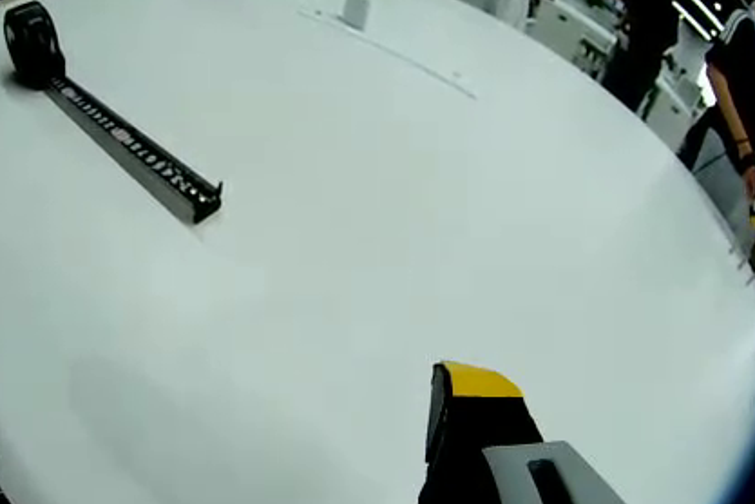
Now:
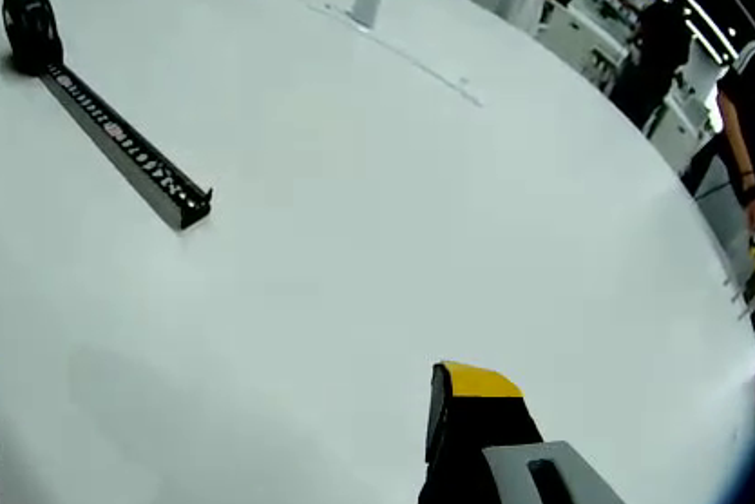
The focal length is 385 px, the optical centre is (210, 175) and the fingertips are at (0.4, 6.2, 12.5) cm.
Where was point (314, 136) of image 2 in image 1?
[315, 134]
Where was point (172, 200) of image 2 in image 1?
[184, 196]
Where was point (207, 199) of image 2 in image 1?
[217, 194]
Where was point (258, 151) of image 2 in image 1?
[262, 149]
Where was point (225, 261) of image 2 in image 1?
[235, 257]
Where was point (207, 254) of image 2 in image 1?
[219, 248]
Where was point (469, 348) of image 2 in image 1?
[474, 349]
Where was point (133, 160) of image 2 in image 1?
[142, 162]
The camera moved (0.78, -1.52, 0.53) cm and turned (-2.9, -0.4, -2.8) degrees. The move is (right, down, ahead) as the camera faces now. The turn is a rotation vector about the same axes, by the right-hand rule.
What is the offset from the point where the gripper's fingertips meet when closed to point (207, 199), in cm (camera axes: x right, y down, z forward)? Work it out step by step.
Match in image 1: (217, 194)
Lens distortion: small
Corrected for the turn = (217, 194) rotated by (2.9, 0.4, 2.8) degrees = (219, 175)
Parallax in y = 175 - 199 = -24 px
Pixels from centre = 175 - 175 = 0 px
Depth = (focal length * move down - pixels from centre * move ahead) / parallax = (385 * (-1.52) - 0 * 0.53) / (-24) = (-585.2 - 0) / (-24) = -585.2 / (-24) = 24.4 cm
Right of the camera = (x - centre x) * depth / focal length = (207 - 210) * 24.4 / 385 = -0.2 cm
Down from the camera = (y - centre y) * depth / focal length = (199 - 175) * 24.4 / 385 = 1.5 cm
From the fingertips = (right, down, depth) - fingertips = (-0.2, 1.5, 24.4) - (0.4, 6.2, 12.5) = (-0.6, -4.7, 11.9) cm
Would the fingertips close on that exact spot? no
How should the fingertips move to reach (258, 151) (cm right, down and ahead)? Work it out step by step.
Match in image 1: (262, 149)
Lens distortion: small
Corrected for the turn = (262, 149) rotated by (2.9, 0.4, 2.8) degrees = (267, 132)
Parallax in y = 132 - 151 = -19 px
Pixels from centre = 132 - 175 = -43 px
Depth = (focal length * move down - pixels from centre * move ahead) / parallax = (385 * (-1.52) - (-43) * 0.53) / (-19) = (-585.2 - (-22.79)) / (-19) = -562.41 / (-19) = 29.6 cm
Right of the camera = (x - centre x) * depth / focal length = (258 - 210) * 29.6 / 385 = 3.7 cm
Down from the camera = (y - centre y) * depth / focal length = (151 - 175) * 29.6 / 385 = -1.8 cm
From the fingertips = (right, down, depth) - fingertips = (3.7, -1.8, 29.6) - (0.4, 6.2, 12.5) = (3.3, -8.0, 17.1) cm
Would the fingertips close on that exact spot? no
